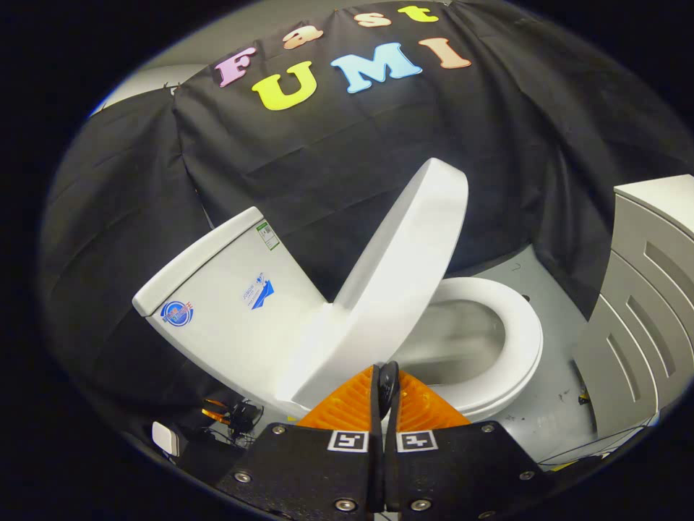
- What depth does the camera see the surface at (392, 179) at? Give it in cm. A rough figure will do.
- 95 cm
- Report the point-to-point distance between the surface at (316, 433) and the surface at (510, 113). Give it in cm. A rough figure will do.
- 129 cm
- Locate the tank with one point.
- (230, 303)
